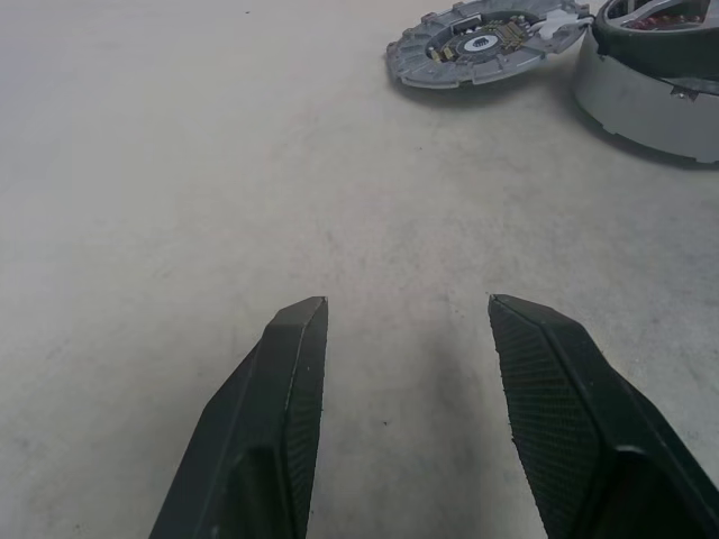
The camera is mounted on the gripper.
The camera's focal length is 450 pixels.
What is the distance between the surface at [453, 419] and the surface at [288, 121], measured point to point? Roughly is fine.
~5 in

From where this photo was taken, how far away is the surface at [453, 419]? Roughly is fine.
~4 in

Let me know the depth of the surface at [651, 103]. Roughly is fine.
~6 in

